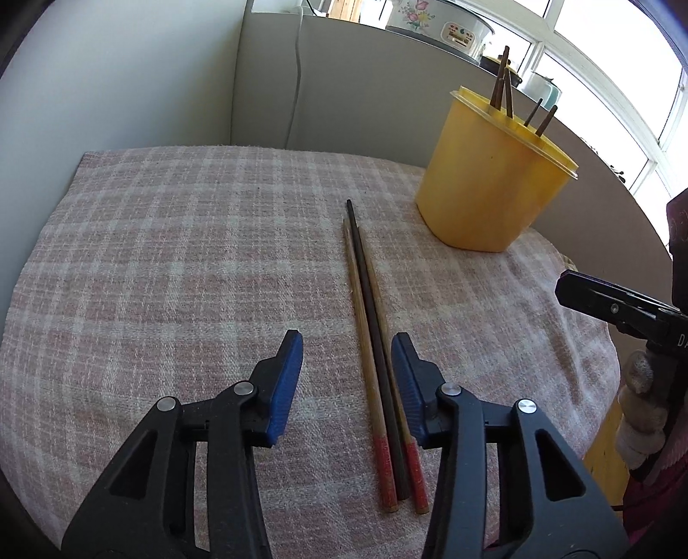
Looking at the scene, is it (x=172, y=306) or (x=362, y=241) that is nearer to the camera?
(x=172, y=306)

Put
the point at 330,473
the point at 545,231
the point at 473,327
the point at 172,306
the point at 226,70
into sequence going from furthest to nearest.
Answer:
the point at 545,231, the point at 226,70, the point at 473,327, the point at 172,306, the point at 330,473

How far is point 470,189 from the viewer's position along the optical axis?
201 millimetres

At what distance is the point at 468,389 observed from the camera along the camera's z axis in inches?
6.14

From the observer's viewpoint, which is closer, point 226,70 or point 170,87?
point 170,87

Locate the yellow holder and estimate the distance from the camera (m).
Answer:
(490,189), 0.190 m

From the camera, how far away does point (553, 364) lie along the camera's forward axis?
184mm

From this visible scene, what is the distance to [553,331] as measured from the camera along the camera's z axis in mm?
208

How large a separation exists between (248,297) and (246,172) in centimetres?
14.7

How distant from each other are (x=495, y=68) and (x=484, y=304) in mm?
788

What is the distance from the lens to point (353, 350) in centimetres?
15.8

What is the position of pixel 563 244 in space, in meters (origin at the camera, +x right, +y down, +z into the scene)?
(0.443, -0.056, 0.403)

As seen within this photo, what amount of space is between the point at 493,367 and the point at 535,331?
0.08 m

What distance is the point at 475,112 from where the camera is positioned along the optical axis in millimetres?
163

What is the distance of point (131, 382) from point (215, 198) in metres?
0.17

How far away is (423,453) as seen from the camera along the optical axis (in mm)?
124

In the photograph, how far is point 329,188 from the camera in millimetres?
256

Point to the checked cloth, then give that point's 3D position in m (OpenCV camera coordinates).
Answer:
(172, 258), at (-0.123, -0.009, 0.161)

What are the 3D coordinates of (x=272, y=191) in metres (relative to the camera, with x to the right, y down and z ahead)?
(-0.068, -0.075, 0.233)
